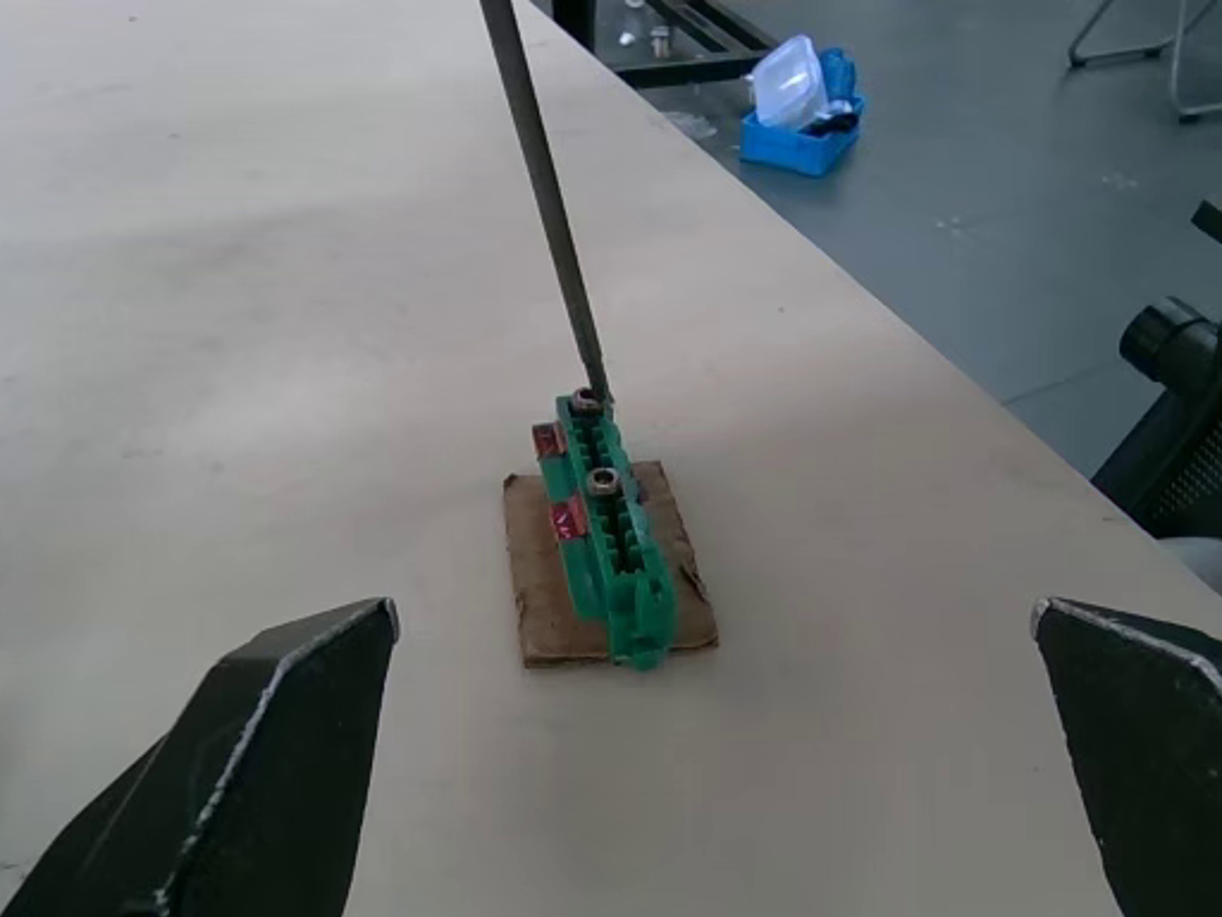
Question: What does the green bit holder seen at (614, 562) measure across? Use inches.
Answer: 0.6in.

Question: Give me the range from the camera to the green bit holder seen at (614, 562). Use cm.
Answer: 13.1cm.

